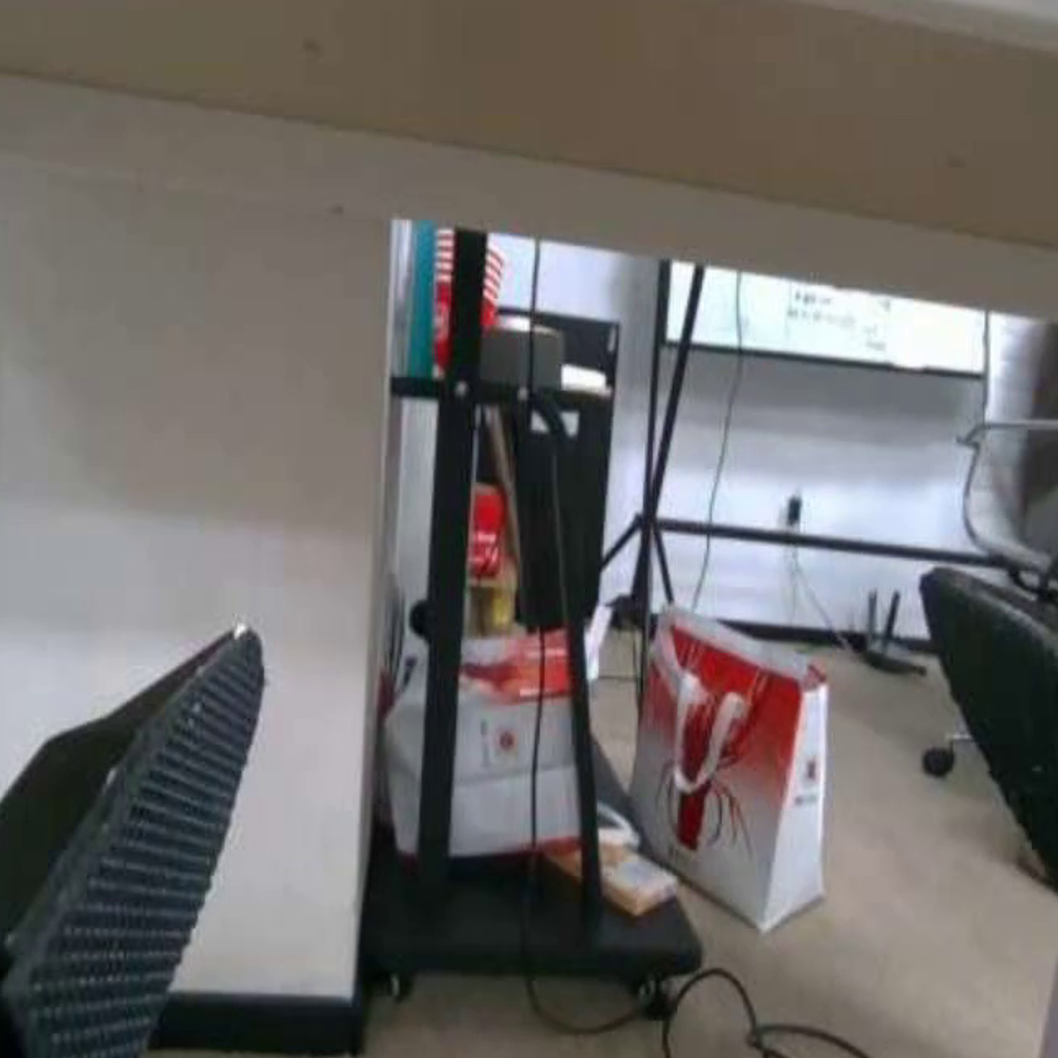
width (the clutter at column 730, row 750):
0.31 m.
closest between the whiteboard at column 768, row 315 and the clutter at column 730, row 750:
The clutter.
